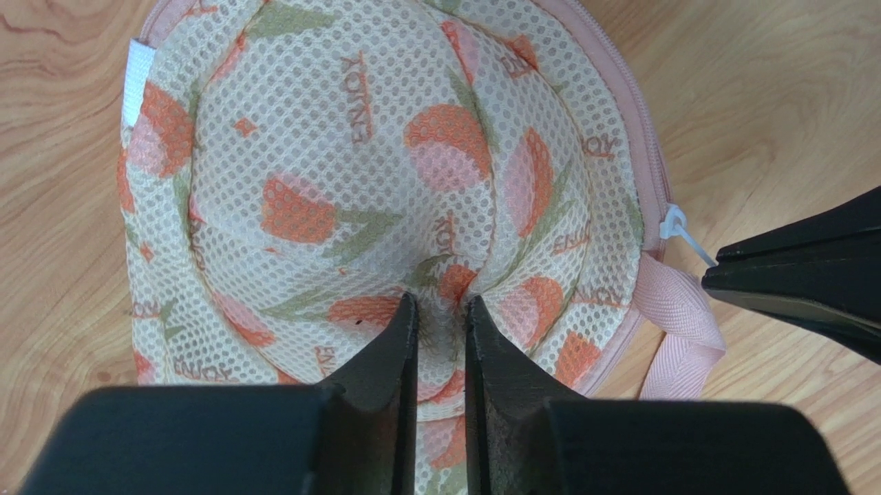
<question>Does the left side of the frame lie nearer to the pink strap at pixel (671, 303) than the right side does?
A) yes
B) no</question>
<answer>B</answer>
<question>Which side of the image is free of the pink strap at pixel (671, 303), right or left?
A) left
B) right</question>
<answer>A</answer>
